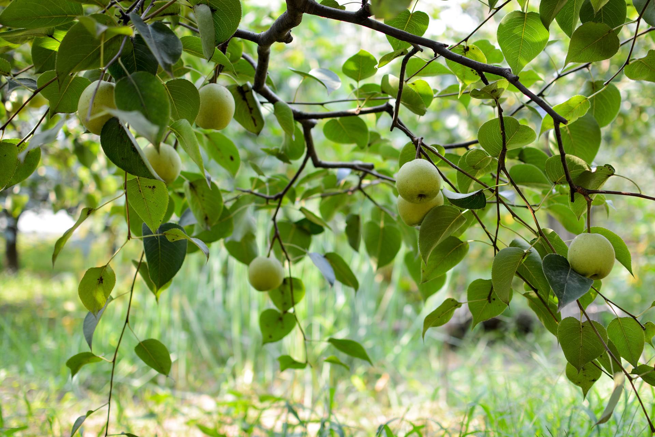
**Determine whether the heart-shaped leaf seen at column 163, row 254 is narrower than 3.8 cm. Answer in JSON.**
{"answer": false}

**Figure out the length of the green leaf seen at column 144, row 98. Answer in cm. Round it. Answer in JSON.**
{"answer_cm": 8}

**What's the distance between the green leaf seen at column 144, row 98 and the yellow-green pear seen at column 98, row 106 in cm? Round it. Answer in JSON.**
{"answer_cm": 13}

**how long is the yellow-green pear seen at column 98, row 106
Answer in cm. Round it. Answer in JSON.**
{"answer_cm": 7}

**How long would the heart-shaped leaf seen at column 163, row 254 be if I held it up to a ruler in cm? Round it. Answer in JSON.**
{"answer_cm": 11}

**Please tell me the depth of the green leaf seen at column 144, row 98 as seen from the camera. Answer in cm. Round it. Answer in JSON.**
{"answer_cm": 76}

